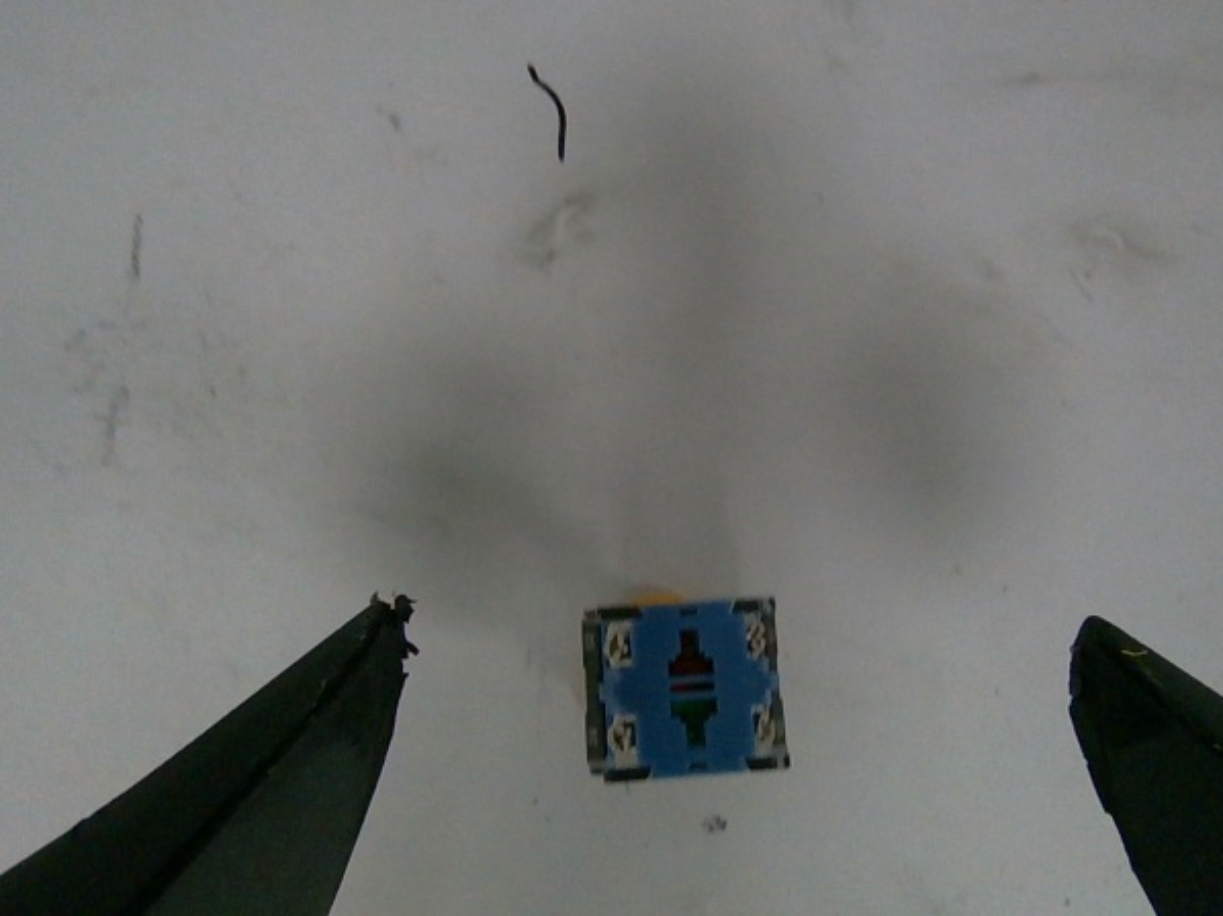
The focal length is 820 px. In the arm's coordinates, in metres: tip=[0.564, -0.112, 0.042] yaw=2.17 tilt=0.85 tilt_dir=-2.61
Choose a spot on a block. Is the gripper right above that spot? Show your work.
Block: pixel (684, 696)
Going straight down, the gripper lands at: (682, 638)
Error right in the image ≈ 0.000 m
Error up in the image ≈ -0.009 m
Image right, in the arm's axes = (cos(yaw), sin(yaw)) = (cos(2.17), sin(2.17)) = (-0.564, 0.826)
Image up, in the arm's axes = (-sin(yaw), cos(yaw)) = (-0.826, -0.564)
Move = error right * image right + error up * image up = 0.000 * (-0.564, 0.826) + (-0.009) * (-0.826, -0.564) = (0.007, 0.005) m
Goal = tip + move = (0.564, -0.112) + (0.007, 0.005) = (0.571, -0.107) m
Distance to move = sqrt(0.007^2 + 0.005^2) = 0.009 m
Lined up (within 0.02 m)? 0.009 < 0.02, so yes
